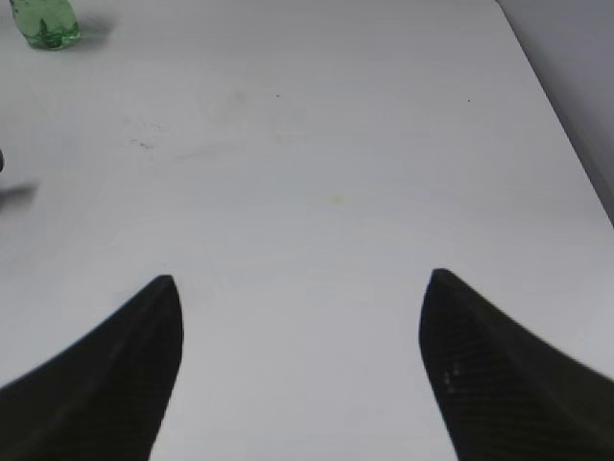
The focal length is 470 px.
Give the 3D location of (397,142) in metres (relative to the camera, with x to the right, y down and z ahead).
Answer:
(0.084, -0.067, 0.445)

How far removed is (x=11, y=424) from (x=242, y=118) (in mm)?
413

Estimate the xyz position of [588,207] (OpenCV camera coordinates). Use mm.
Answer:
(238, -4, 405)

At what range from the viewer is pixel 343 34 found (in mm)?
550

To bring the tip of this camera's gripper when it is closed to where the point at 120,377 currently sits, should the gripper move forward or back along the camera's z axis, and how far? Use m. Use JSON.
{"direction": "back", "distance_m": 0.038}

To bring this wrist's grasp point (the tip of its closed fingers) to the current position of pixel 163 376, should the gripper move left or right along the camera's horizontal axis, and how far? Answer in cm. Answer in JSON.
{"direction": "left", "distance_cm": 3.1}

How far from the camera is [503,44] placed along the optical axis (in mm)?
546

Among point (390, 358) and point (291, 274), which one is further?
point (291, 274)

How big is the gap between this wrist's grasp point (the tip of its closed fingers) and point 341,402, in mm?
204

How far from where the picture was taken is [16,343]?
1.034 feet

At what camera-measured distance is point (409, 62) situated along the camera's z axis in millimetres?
521

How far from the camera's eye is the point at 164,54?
51.5cm

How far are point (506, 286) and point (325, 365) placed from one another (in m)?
0.151

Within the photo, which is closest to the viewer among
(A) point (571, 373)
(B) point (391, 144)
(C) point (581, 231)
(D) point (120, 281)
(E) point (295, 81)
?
(A) point (571, 373)

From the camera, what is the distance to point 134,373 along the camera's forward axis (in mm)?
90

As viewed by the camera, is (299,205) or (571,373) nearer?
(571,373)

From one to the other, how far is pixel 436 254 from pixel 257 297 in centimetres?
14.3

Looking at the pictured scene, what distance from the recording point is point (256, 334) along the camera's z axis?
32.5cm

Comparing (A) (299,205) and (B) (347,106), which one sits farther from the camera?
(B) (347,106)

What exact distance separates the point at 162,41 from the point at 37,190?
22.7cm

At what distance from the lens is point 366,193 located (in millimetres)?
406

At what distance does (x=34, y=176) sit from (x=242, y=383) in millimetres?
257

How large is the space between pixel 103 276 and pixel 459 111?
0.359 meters

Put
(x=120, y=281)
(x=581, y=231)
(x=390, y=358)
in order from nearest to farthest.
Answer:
(x=390, y=358)
(x=120, y=281)
(x=581, y=231)

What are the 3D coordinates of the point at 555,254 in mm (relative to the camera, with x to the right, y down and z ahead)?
(195, 33, 376)

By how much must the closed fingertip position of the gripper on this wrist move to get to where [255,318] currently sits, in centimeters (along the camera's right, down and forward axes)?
(-3.7, 4.9, 21.1)

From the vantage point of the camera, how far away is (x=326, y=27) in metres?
0.558
